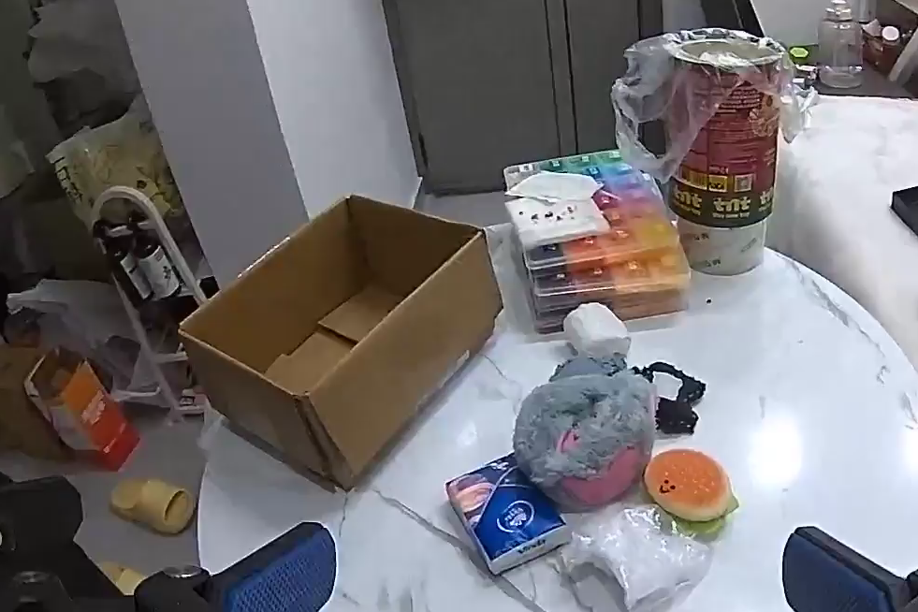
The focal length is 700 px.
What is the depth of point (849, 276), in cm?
104.2
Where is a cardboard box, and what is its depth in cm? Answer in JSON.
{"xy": [373, 282], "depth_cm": 63.9}
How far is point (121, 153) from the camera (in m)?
1.111
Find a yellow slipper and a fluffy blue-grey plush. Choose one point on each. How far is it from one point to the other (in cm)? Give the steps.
Yellow slipper: at (160, 505), depth ≈ 127.4 cm
Fluffy blue-grey plush: at (602, 408), depth ≈ 42.8 cm
Difference across the image ≈ 90.2 cm
Depth difference = 127.4 - 42.8 = 84.6 cm
Total distance = sqrt(difference across the image^2 + depth difference^2) = sqrt(90.2^2 + 84.6^2) = 123.7 cm
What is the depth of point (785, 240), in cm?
126.8
